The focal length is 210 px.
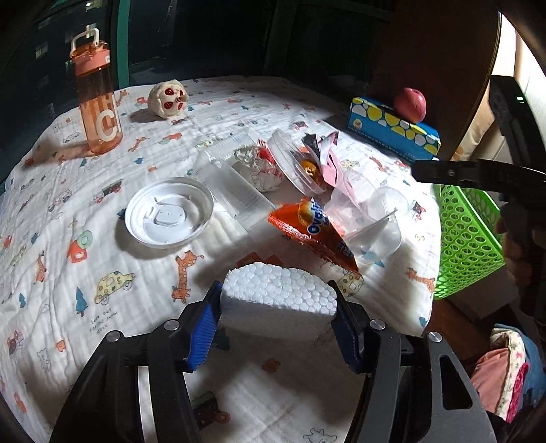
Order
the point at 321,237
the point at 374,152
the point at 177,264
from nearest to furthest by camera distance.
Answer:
the point at 321,237 → the point at 177,264 → the point at 374,152

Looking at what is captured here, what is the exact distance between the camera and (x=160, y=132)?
0.324 m

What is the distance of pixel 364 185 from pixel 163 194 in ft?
0.920

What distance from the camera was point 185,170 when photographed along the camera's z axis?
0.852 ft

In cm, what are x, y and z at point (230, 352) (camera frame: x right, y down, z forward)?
(-3.1, 9.0, 13.7)

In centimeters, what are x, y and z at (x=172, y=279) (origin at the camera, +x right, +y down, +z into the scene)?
(-8.7, 4.2, 16.6)

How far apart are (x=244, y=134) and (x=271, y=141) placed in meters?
0.043

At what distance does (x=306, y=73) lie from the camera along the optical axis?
668mm

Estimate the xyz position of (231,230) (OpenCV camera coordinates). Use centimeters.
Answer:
(-4.1, -0.1, 20.8)

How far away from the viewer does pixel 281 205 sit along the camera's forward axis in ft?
0.791

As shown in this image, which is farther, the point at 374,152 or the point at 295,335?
the point at 374,152

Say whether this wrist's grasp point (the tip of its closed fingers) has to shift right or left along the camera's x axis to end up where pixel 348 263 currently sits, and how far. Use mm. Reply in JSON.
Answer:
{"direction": "right", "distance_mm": 60}

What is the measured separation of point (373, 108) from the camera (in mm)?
362

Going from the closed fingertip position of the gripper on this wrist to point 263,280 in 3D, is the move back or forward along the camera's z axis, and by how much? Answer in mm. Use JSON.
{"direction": "back", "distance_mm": 31}

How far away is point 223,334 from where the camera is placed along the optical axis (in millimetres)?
144

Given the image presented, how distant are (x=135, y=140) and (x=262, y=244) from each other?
12.48 inches

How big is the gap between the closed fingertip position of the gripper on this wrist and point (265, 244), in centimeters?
7.7

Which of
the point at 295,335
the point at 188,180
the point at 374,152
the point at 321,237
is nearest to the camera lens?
the point at 295,335

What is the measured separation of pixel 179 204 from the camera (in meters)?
0.220

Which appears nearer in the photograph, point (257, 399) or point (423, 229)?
point (257, 399)

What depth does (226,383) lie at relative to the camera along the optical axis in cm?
12.1

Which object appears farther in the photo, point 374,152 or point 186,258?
point 374,152

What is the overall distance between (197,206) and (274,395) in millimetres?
198

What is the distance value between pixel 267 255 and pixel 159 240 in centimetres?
10.8

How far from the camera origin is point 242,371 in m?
0.129

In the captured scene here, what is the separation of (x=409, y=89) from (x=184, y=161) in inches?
18.81

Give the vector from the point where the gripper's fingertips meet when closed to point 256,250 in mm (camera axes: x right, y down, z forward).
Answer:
(-15, -17, 68)
